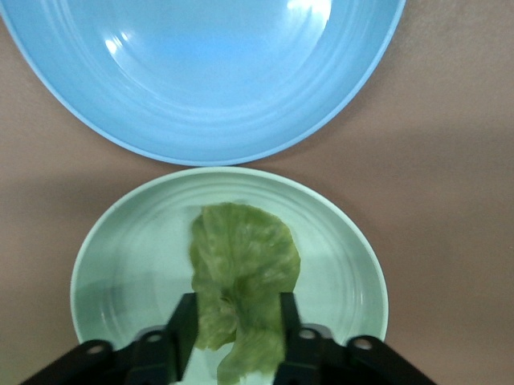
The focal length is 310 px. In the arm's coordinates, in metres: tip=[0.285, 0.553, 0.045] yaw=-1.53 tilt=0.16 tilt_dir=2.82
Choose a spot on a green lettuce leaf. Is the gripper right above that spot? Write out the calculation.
Green lettuce leaf: pixel (242, 257)
Where the gripper would land: (241, 286)
Gap right in the image ≈ 0.000 m
Gap up in the image ≈ 0.015 m
Image right, in the arm's axes = (cos(yaw), sin(yaw)) = (cos(-1.53), sin(-1.53)) = (0.041, -0.999)
Image up, in the arm's axes = (-sin(yaw), cos(yaw)) = (0.999, 0.041)
Move = gap right × image right + gap up × image up = 0.000 × (0.041, -0.999) + 0.015 × (0.999, 0.041) = (0.015, 0.001) m
New position = tip + move = (0.285, 0.553) + (0.015, 0.001) = (0.300, 0.554) m
Length of the move = √(0.015² + 0.001²) = 0.015 m
Lined up (within 0.02 m)? 0.015 < 0.02, so yes
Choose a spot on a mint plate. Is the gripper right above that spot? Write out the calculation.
Mint plate: pixel (337, 265)
Where the gripper would land: (241, 286)
Gap right in the image ≈ 0.059 m
Gap up in the image ≈ 0.004 m
Image right, in the arm's axes = (cos(yaw), sin(yaw)) = (cos(-1.53), sin(-1.53)) = (0.041, -0.999)
Image up, in the arm's axes = (-sin(yaw), cos(yaw)) = (0.999, 0.041)
Move = gap right × image right + gap up × image up = 0.059 × (0.041, -0.999) + 0.004 × (0.999, 0.041) = (0.006, -0.059) m
New position = tip + move = (0.285, 0.553) + (0.006, -0.059) = (0.291, 0.494) m
Length of the move = √(0.006² + (-0.059)²) = 0.059 m
Lined up (within 0.02 m)? 0.059 ≥ 0.02, so no
